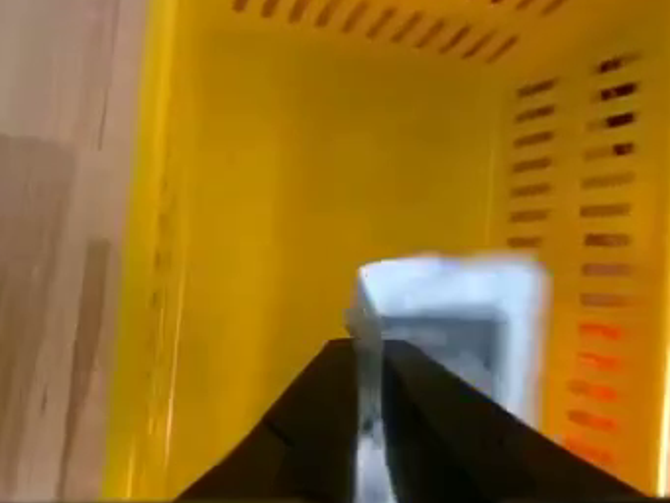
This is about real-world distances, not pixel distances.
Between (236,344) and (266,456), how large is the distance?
3.75 inches

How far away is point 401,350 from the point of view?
10.0cm

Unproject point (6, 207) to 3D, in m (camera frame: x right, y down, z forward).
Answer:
(-0.076, -0.010, 0.144)

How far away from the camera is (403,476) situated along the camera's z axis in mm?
91

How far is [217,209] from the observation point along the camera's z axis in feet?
0.519

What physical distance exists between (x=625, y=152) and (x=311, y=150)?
2.96 inches

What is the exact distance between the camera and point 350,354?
10.0cm

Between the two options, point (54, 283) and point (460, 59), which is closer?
point (54, 283)

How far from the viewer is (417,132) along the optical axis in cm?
17.6

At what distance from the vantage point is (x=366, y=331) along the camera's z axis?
11.3 cm

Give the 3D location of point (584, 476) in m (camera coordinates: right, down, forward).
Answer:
(0.024, 0.022, 0.063)

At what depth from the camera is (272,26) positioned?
0.160 meters

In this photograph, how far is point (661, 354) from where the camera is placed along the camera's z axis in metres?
0.134

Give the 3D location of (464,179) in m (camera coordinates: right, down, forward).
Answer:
(0.036, -0.020, 0.181)

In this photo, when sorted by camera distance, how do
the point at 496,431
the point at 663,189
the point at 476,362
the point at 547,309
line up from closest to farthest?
the point at 496,431
the point at 476,362
the point at 663,189
the point at 547,309

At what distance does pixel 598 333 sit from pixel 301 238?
0.245ft

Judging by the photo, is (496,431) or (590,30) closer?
(496,431)

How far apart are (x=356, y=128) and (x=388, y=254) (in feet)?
0.114

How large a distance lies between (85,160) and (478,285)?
0.096m

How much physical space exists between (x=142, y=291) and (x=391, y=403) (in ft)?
0.139

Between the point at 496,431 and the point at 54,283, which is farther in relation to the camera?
the point at 54,283

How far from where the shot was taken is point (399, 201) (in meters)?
0.175

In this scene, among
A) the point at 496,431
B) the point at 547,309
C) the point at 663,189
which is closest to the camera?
the point at 496,431
